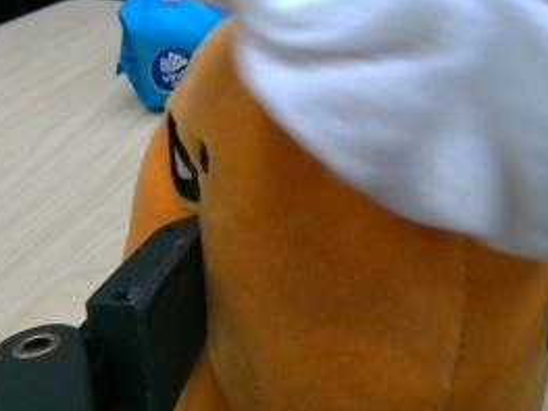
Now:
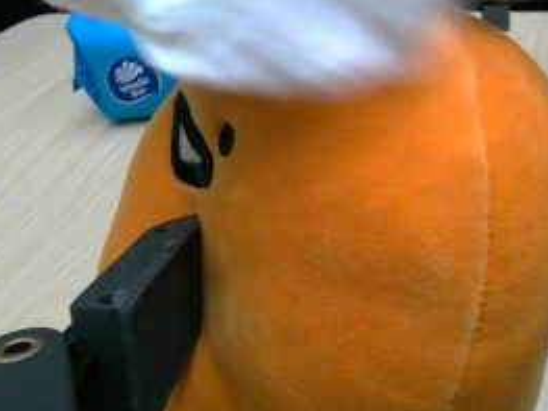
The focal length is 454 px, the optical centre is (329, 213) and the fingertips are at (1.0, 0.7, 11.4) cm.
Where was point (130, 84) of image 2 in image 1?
[172, 74]
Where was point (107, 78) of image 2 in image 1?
[151, 66]
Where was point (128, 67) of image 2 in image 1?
[173, 58]
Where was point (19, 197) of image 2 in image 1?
[54, 171]
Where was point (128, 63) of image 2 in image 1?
[173, 54]
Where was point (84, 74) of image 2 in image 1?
[129, 59]
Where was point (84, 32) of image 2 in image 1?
[135, 19]
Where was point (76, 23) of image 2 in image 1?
[127, 10]
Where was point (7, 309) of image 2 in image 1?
[27, 289]
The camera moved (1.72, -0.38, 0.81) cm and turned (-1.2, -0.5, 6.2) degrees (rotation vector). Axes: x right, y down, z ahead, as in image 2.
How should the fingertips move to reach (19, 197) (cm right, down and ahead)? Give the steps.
In image 1: (54, 171)
Lens distortion: small
With the camera's turn undone = (54, 171) rotated by (1.2, 0.5, -6.2) degrees = (56, 191)
Disparity in x = 56 − 19 = 37 px
Pixels from centre = 56 − 329 = -273 px
Depth = (focal length × move right − pixels from centre × move ahead) / disparity = (454 × 1.72 − (-273) × 0.81) / 37 = (780.88 − (-221.13)) / 37 = 1002.01 / 37 = 27.1 cm
Right of the camera ≈ -18.7 cm
Down from the camera ≈ -1.0 cm
Offset = (right, down, depth) − fingertips = (-18.7, -1.0, 27.1) − (1.0, 0.7, 11.4) = (-19.7, -1.7, 15.7) cm
Between the fingers? no
